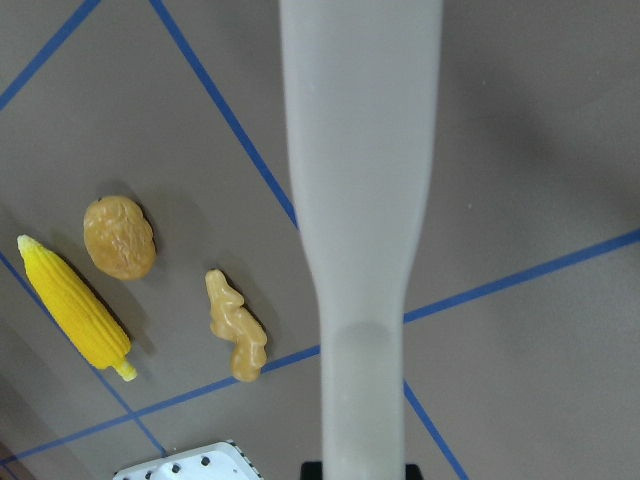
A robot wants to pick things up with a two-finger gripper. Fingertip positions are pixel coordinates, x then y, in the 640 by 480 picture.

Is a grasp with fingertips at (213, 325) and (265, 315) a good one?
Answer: Yes

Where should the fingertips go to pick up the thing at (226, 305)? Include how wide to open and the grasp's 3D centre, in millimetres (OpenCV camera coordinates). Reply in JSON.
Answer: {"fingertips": [[208, 331], [268, 307]], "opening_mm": 89, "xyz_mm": [-92, 89, 505]}

